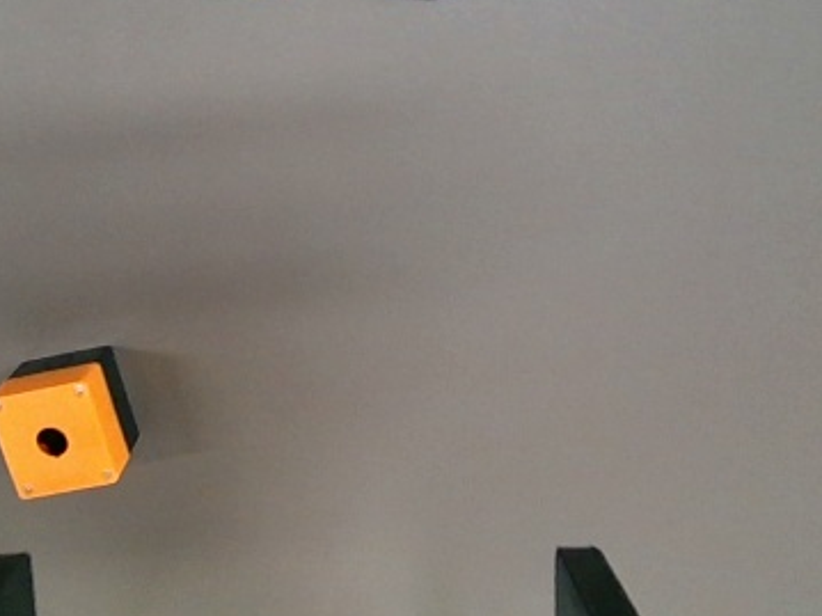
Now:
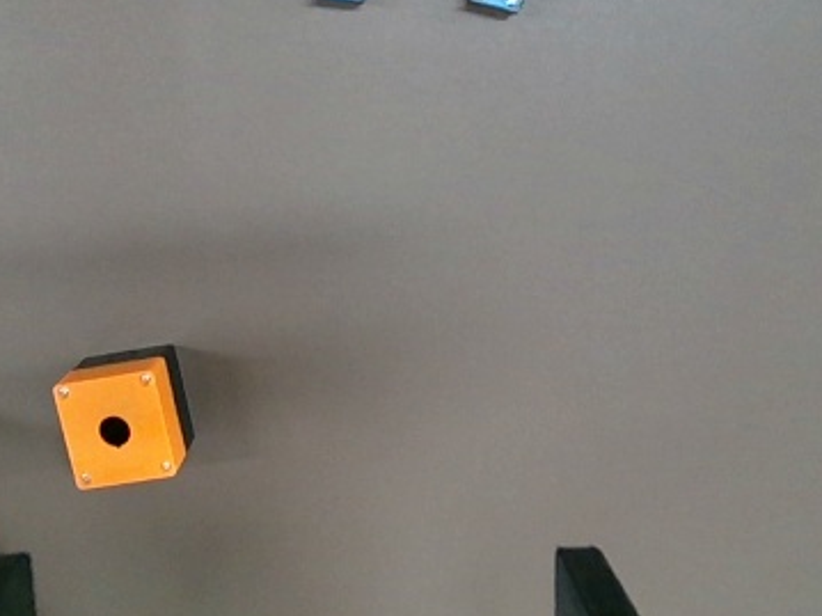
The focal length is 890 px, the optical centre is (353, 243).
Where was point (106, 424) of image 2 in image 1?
[43, 436]
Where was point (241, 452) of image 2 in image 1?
[187, 447]
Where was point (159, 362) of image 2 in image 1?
[93, 370]
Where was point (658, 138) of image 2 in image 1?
[598, 117]
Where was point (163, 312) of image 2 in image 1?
[100, 311]
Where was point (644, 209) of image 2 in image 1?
[586, 191]
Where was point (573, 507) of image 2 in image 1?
[523, 486]
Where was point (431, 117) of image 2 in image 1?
[361, 105]
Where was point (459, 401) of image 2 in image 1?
[403, 390]
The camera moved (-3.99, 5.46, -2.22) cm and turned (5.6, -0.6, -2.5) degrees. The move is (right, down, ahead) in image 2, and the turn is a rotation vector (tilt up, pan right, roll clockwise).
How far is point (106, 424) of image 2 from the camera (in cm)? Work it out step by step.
Match in image 1: (43, 436)
Lens distortion: small
Corrected for the turn = (43, 436) rotated by (-5.6, 0.6, 2.5) degrees = (35, 514)
Parallax in y = 514 - 424 = 90 px
Pixels from centre = 514 - 243 = 271 px
Depth = (focal length * move down - pixels from centre * move ahead) / parallax = (890 * 5.46 - 271 * (-2.22)) / 90 = (4859.4 - (-601.62)) / 90 = 5461.02 / 90 = 60.7 cm
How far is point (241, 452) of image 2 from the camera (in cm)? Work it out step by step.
Match in image 1: (187, 447)
Lens distortion: small
Corrected for the turn = (187, 447) rotated by (-5.6, 0.6, 2.5) degrees = (181, 533)
Parallax in y = 533 - 452 = 81 px
Pixels from centre = 533 - 243 = 290 px
Depth = (focal length * move down - pixels from centre * move ahead) / parallax = (890 * 5.46 - 290 * (-2.22)) / 81 = (4859.4 - (-643.8)) / 81 = 5503.2 / 81 = 67.9 cm
